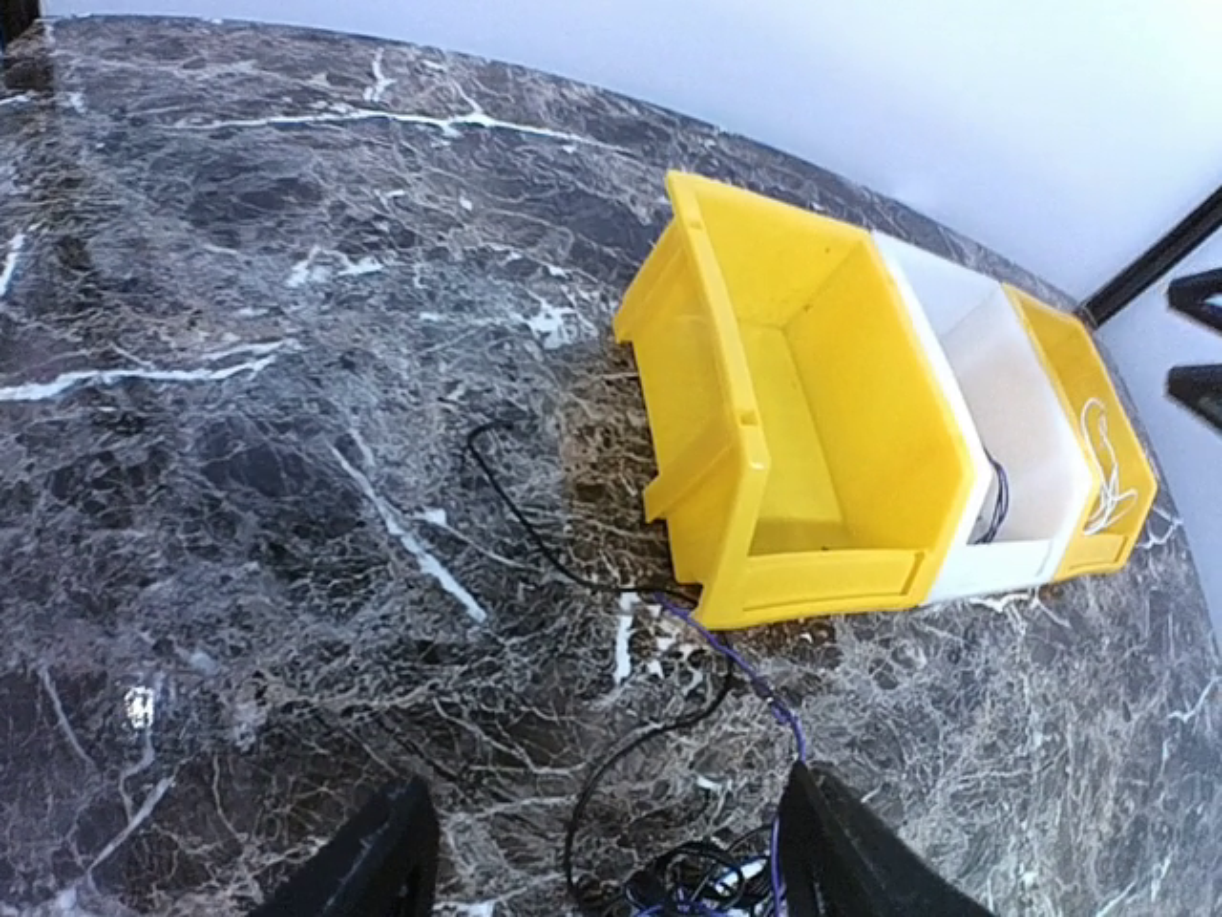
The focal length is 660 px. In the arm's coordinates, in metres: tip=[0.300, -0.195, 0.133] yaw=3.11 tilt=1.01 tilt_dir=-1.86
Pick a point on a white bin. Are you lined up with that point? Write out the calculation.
White bin: pixel (982, 352)
Going straight down, the gripper lands at: (464, 810)
Offset right in the picture: about 0.275 m
Offset up in the picture: about 0.234 m
Picture right, in the arm's axes = (cos(yaw), sin(yaw)) = (cos(3.11), sin(3.11)) = (-1.000, 0.032)
Picture up, in the arm's axes = (-sin(yaw), cos(yaw)) = (-0.032, -1.000)
Move = offset right * picture right + offset up * picture up = 0.275 * (-1.000, 0.032) + 0.234 * (-0.032, -1.000) = (-0.282, -0.225) m
New position = tip + move = (0.300, -0.195) + (-0.282, -0.225) = (0.018, -0.420) m
Distance to move = sqrt((-0.282)^2 + (-0.225)^2) = 0.361 m
Lined up (within 0.02 m)? 0.361 >= 0.02, so no
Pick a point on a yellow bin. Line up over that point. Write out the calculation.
Yellow bin: pixel (808, 491)
Going straight down, the gripper lands at: (464, 810)
Offset right in the picture: about 0.153 m
Offset up in the picture: about 0.143 m
Picture right, in the arm's axes = (cos(yaw), sin(yaw)) = (cos(3.11), sin(3.11)) = (-1.000, 0.032)
Picture up, in the arm's axes = (-sin(yaw), cos(yaw)) = (-0.032, -1.000)
Move = offset right * picture right + offset up * picture up = 0.153 * (-1.000, 0.032) + 0.143 * (-0.032, -1.000) = (-0.158, -0.138) m
New position = tip + move = (0.300, -0.195) + (-0.158, -0.138) = (0.142, -0.333) m
Distance to move = sqrt((-0.158)^2 + (-0.138)^2) = 0.210 m
Lined up before moving (within 0.02 m)? 0.210 >= 0.02, so no
